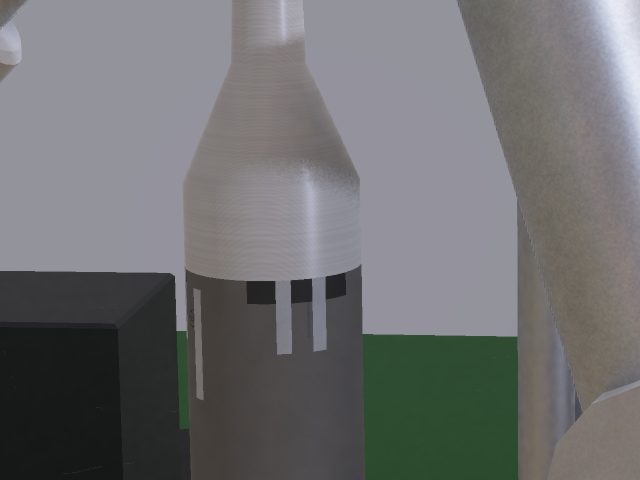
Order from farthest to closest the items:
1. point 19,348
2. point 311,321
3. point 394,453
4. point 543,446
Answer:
point 394,453
point 19,348
point 311,321
point 543,446

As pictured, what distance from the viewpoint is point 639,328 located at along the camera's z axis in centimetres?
62.5

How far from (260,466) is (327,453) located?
29 millimetres

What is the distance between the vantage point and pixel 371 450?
4.573 meters

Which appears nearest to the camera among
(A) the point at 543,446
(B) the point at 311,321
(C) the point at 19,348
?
(A) the point at 543,446

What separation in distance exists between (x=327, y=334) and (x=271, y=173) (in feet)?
0.239

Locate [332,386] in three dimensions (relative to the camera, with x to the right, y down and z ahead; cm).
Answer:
(0.5, 6.2, 99.1)

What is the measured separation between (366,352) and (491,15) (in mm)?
4771

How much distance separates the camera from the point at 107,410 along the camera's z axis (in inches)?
81.62

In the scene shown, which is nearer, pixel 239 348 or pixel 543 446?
pixel 543 446

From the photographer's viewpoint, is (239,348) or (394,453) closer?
(239,348)

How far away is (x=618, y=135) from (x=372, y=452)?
3.962 metres

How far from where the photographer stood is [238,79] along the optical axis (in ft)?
3.225

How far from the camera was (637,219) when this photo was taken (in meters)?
0.622

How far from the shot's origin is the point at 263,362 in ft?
3.216

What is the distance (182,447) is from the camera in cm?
301.7

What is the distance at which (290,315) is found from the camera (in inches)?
38.47

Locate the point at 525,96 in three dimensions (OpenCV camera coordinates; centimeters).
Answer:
(5.5, -3.8, 62.7)

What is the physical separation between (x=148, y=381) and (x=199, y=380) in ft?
3.884

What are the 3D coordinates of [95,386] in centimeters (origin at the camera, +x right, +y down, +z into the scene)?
(-19.8, 12.9, 207.1)

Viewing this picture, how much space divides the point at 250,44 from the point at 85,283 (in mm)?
1278

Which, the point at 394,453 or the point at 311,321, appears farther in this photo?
the point at 394,453

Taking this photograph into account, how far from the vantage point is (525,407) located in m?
0.835
